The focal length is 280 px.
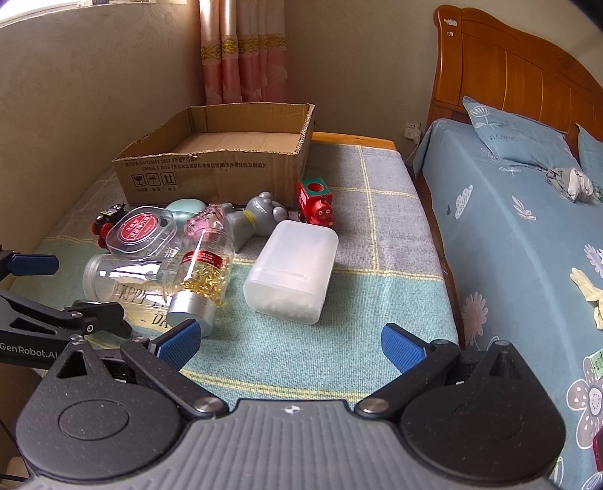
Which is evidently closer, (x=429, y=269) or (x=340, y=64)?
(x=429, y=269)

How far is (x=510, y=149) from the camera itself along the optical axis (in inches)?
30.80

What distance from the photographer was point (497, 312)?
535mm

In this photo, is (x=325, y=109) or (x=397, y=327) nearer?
(x=397, y=327)

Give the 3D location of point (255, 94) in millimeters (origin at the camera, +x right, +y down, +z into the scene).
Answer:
(-120, -551, 826)

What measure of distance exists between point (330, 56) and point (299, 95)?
11.01 inches

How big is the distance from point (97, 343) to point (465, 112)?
1.494 meters

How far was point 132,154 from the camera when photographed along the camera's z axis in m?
0.349

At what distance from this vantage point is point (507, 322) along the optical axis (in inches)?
19.05

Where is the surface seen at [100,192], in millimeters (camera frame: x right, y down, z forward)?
(-335, -117, 399)

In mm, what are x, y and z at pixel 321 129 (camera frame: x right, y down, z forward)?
(164, -709, 1426)

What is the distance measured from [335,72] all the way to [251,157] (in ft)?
4.075

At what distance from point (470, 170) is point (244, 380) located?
907 mm

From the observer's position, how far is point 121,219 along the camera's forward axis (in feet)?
0.925

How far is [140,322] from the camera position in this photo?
23.3cm

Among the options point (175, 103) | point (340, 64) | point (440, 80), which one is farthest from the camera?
point (340, 64)

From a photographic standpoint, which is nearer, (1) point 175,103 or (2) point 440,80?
(1) point 175,103

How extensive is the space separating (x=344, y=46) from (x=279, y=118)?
3.324 feet

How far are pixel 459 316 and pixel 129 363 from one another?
88.1 centimetres

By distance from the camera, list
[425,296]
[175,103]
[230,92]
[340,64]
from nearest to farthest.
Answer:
[425,296] → [175,103] → [230,92] → [340,64]

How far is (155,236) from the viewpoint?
0.262 m

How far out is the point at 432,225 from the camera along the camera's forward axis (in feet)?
3.383

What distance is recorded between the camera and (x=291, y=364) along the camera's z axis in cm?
20.9
